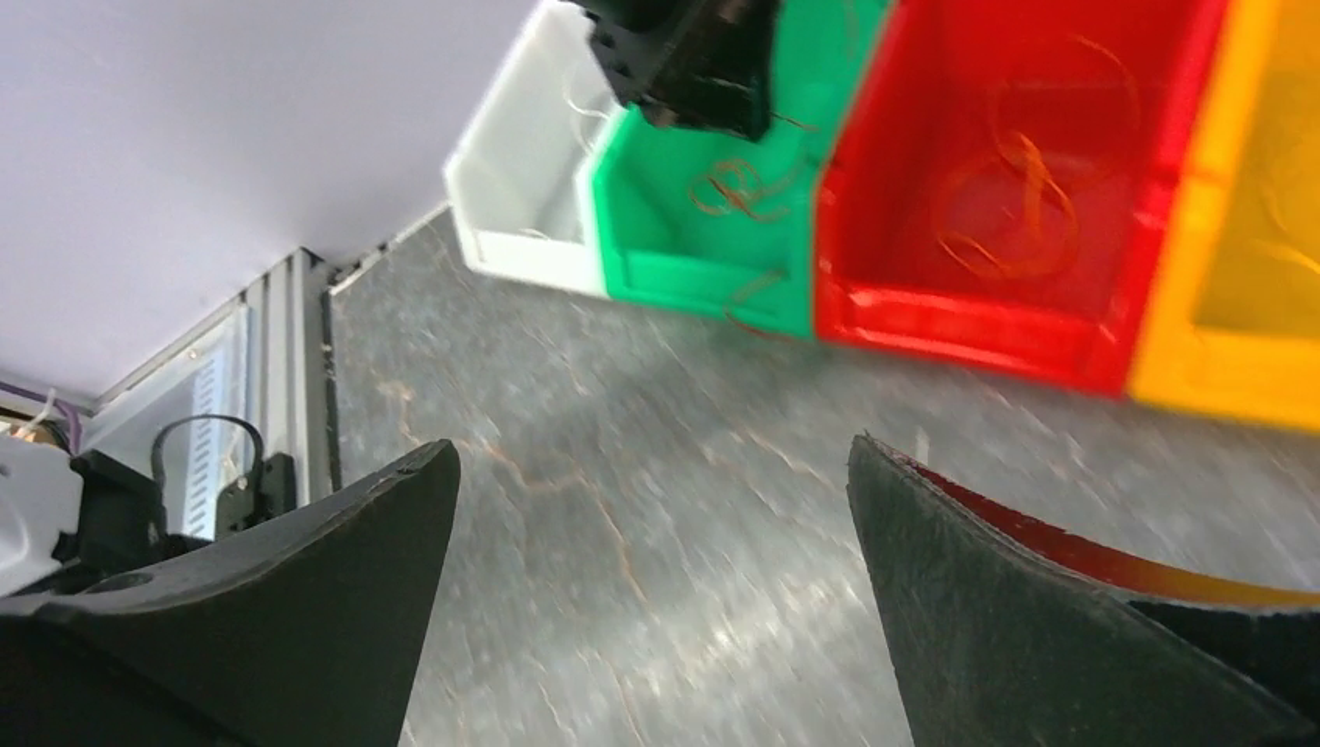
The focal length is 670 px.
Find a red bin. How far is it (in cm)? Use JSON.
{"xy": [1001, 179], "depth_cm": 32.2}
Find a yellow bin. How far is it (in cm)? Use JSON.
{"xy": [1225, 364], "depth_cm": 21.6}
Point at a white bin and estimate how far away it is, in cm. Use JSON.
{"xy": [547, 108], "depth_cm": 45.0}
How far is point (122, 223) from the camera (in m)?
0.540
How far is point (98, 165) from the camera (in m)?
0.501
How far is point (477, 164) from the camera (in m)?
0.417
